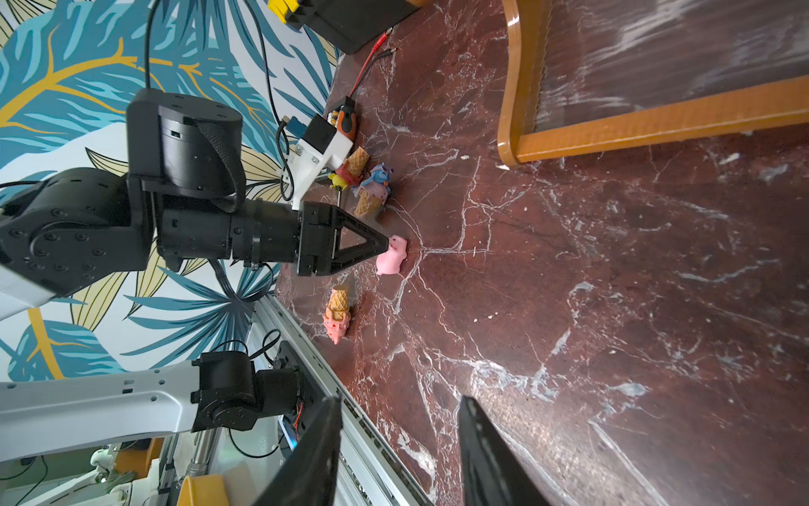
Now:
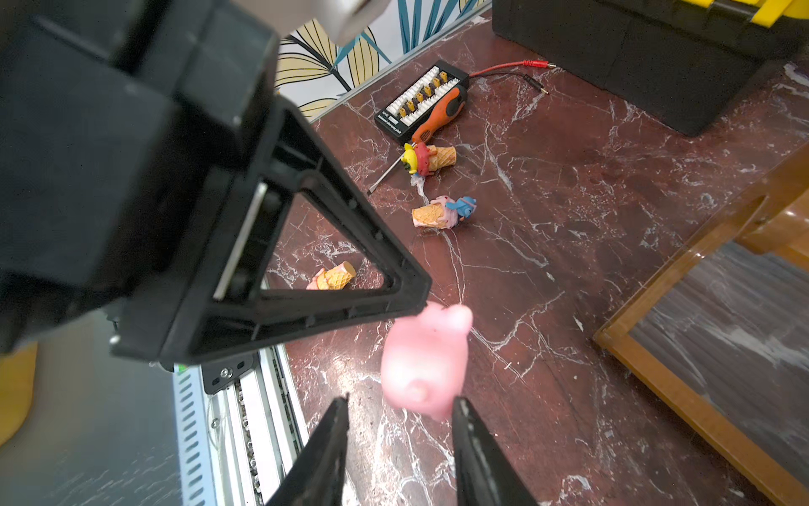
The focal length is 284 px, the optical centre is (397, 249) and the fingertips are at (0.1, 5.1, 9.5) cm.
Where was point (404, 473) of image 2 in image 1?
[451, 406]
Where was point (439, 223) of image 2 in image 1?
[372, 200]
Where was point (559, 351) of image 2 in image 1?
[502, 202]
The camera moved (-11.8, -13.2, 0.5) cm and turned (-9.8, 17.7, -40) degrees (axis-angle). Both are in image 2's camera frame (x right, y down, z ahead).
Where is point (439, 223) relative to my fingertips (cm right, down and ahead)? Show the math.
In image 1: (372, 200)
Lens distortion: small
With the camera's turn undone = (372, 200) rotated by (9.8, -17.7, 40) degrees = (343, 111)
Disparity in y = 111 − 223 = -112 px
Pixels from centre = 111 − 249 = -138 px
Depth = (focal length × move down − pixels from centre × move ahead) / disparity = (284 × (-13.2) − (-138) × 0.5) / (-112) = (-3748.8 − (-69)) / (-112) = -3679.8 / (-112) = 32.9 cm
Right of the camera ≈ 4.9 cm
Down from the camera ≈ -2.8 cm
Offset = (right, down, depth) − fingertips = (4.9, -2.8, 32.9) − (0.1, 5.1, 9.5) = (4.8, -7.9, 23.4) cm
Between the fingers? no
